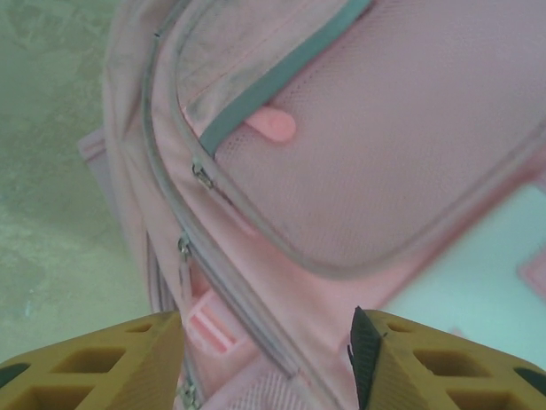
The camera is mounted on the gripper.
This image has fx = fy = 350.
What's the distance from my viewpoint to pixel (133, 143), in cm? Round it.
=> 19
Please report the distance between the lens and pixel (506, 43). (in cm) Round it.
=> 16
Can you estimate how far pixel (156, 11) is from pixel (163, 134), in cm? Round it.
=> 6
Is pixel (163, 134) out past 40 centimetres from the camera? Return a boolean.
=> False
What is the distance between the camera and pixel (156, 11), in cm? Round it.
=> 17
